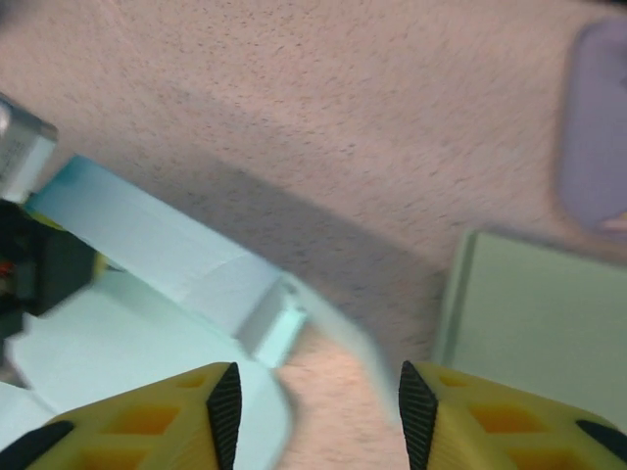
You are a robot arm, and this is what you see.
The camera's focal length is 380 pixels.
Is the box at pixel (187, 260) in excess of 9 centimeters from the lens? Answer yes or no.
yes

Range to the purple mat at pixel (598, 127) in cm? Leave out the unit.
30.9

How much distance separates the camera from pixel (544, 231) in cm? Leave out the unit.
28.2

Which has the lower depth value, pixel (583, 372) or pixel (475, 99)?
pixel (583, 372)

